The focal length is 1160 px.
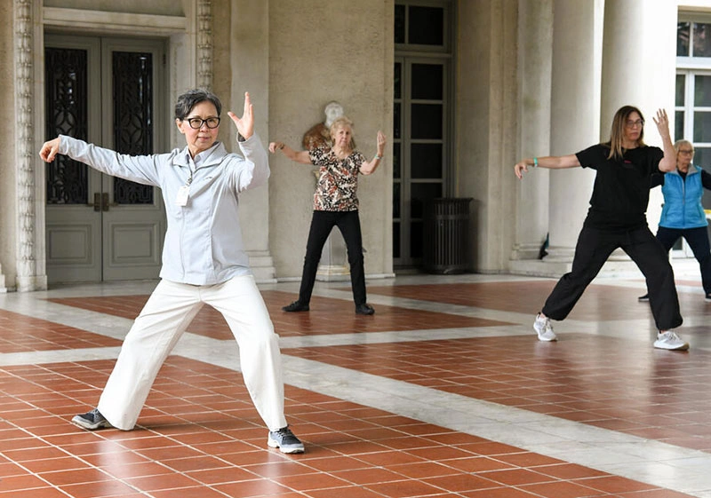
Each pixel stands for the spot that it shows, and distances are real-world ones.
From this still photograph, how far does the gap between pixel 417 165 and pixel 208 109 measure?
11.8 meters

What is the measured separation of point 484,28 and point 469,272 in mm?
3487

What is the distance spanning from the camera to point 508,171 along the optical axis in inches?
655

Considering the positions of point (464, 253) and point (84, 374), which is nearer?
point (84, 374)

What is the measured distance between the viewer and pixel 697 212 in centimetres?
1209

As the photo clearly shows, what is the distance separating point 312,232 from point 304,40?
4.85 m

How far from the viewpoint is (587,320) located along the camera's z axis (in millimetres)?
10523

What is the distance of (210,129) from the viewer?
207 inches

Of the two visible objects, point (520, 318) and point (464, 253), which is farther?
point (464, 253)

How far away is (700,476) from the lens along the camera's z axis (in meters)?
4.71

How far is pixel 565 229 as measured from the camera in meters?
15.8

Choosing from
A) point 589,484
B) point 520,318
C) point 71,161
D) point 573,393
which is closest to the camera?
point 589,484

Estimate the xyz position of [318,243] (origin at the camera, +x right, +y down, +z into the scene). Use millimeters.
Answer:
(-344, -50, 10797)

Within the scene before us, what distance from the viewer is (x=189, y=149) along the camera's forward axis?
5398 mm

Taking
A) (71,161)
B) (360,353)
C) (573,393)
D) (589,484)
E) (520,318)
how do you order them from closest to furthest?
(589,484)
(573,393)
(360,353)
(520,318)
(71,161)

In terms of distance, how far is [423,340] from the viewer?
9.03 meters

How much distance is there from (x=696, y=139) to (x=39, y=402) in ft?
44.8

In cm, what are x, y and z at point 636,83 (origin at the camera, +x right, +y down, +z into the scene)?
(373, -220, 1534)

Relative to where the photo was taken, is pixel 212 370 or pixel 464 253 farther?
pixel 464 253

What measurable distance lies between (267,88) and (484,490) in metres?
10.7

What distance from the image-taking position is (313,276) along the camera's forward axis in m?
11.0

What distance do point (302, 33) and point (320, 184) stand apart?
4.79 meters

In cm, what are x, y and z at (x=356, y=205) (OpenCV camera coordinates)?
(1, -41, 1083)
